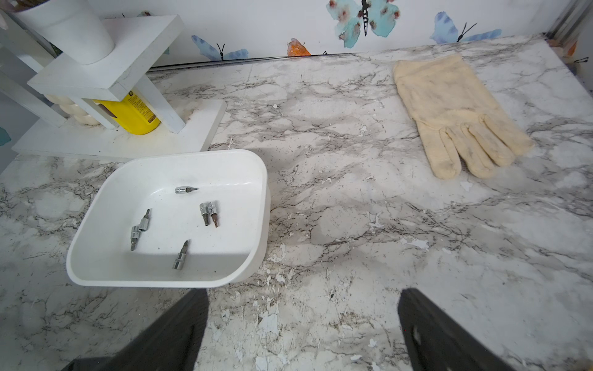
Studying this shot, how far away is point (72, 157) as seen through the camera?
42.5cm

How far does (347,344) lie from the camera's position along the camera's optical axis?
0.224 m

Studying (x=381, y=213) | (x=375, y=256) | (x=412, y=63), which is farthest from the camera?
(x=412, y=63)

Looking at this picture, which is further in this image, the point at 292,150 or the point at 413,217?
the point at 292,150

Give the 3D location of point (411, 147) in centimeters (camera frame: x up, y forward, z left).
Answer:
(5.2, 32.5, -17.7)

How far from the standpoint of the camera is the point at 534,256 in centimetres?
23.6

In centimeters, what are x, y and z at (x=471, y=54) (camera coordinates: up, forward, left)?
(23.2, 39.9, -33.5)

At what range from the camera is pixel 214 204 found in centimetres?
32.2

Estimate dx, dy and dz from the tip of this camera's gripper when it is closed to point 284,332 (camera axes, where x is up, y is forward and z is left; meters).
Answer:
(-0.107, 0.141, 0.016)

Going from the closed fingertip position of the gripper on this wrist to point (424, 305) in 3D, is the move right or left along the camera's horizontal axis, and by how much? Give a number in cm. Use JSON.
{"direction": "right", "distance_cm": 5.0}

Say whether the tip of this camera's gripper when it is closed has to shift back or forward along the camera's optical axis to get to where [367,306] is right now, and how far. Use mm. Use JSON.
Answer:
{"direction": "forward", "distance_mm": 141}

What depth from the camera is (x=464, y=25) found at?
1.344 feet

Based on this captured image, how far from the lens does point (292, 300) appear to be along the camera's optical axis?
25.0 cm

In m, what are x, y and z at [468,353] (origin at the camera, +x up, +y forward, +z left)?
(-0.047, 0.062, -0.051)

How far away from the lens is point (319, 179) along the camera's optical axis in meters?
0.323

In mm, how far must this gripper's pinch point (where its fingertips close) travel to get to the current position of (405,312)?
50

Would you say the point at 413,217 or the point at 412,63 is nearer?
the point at 413,217

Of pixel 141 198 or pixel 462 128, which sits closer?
pixel 462 128

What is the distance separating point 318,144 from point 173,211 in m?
0.257

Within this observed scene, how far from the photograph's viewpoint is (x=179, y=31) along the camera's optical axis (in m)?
0.291

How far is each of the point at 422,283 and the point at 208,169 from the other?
317mm

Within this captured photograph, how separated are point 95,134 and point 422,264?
0.622m

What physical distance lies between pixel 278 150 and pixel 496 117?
1.115 feet

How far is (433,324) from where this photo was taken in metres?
0.076

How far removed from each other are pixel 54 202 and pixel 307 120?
48.4 cm

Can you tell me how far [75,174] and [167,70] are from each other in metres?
0.305

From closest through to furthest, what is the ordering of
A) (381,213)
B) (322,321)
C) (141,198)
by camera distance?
(322,321)
(381,213)
(141,198)
